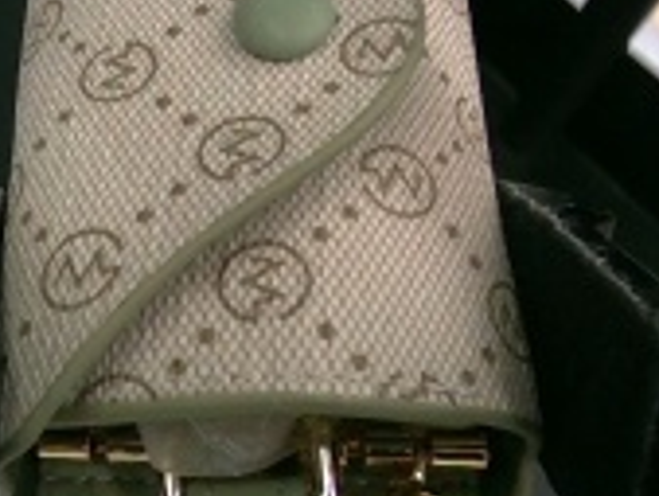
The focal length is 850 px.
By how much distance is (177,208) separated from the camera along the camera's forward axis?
0.270 feet

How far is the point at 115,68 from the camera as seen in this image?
3.57 inches

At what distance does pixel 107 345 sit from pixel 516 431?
0.134ft

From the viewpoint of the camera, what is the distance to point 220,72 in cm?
8.9

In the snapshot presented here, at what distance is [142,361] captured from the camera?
77 millimetres

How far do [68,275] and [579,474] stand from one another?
0.053 meters

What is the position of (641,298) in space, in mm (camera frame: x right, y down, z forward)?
(26, 5, 78)

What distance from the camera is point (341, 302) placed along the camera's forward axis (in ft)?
0.265

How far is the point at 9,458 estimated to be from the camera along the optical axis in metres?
0.078

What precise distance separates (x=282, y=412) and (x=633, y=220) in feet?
0.463

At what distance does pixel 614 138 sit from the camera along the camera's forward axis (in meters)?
0.195

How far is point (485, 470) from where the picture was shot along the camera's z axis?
0.091 meters

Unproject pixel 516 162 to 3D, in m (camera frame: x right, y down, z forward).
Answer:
(0.041, -0.019, 0.201)

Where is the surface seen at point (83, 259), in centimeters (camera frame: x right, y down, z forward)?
(-2.4, 0.1, 8.1)

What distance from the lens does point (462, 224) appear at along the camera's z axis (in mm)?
91

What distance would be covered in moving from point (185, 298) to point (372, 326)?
1.8 centimetres
